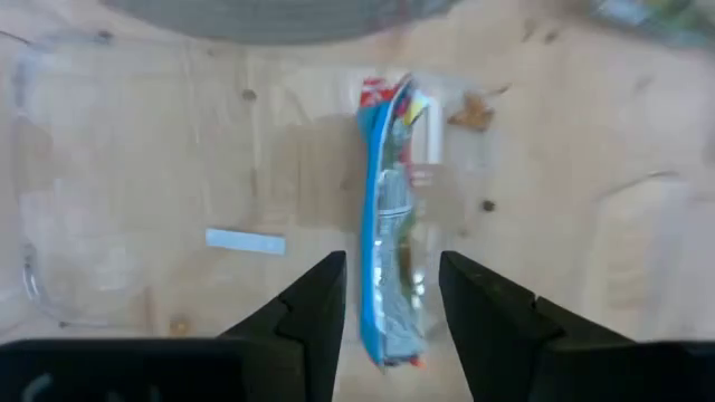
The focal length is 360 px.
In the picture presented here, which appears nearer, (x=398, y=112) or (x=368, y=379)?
(x=398, y=112)

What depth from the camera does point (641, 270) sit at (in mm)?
188

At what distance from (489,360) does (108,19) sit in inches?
7.37

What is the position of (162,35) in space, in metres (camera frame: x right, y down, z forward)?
(-0.083, -0.071, 0.151)

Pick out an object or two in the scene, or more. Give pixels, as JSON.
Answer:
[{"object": "blue-and-red bar", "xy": [391, 223]}]

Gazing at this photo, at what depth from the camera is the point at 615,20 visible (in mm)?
163

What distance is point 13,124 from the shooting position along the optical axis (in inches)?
6.10

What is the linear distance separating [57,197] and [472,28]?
0.201 meters

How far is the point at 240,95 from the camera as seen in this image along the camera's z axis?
158 millimetres

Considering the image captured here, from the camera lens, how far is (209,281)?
172mm

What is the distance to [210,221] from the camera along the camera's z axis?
0.167 metres

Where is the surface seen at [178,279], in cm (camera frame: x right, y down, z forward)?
(-8.6, 3.7, 17.1)

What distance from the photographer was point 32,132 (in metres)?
0.156

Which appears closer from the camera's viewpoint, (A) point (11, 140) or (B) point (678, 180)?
(A) point (11, 140)

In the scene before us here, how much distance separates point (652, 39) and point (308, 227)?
0.183 meters

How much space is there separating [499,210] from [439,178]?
0.115ft

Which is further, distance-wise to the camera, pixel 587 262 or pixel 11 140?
pixel 587 262

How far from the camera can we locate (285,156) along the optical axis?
0.163 metres
